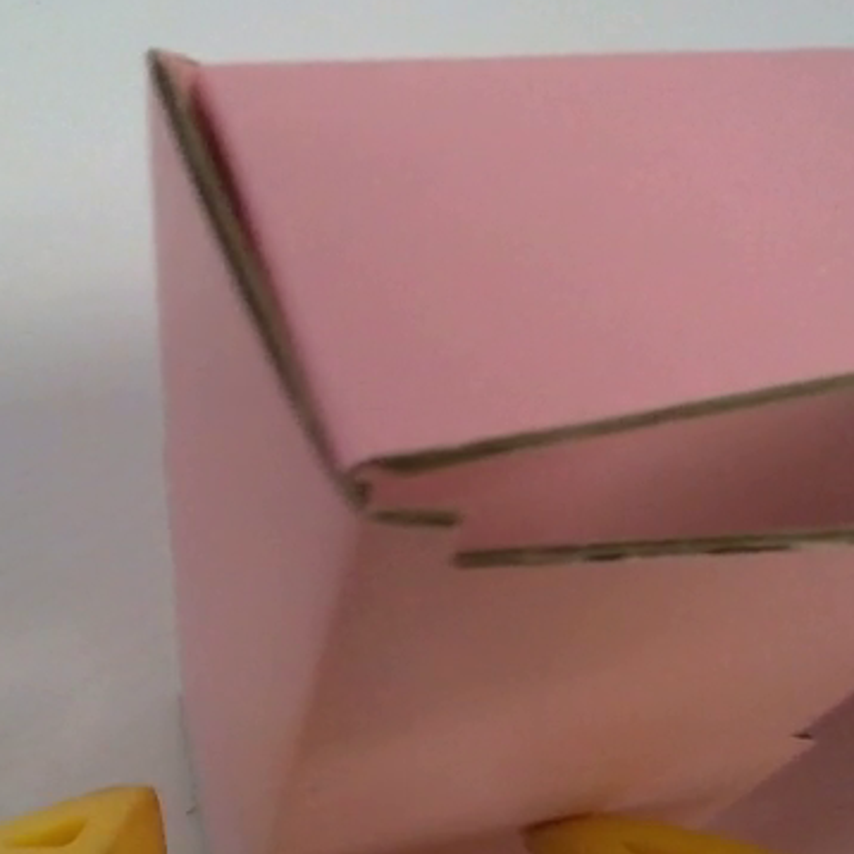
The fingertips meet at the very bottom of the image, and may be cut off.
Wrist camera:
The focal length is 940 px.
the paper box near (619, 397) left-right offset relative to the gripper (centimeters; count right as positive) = +1.1
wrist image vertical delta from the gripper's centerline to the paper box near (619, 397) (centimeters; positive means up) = +5.5
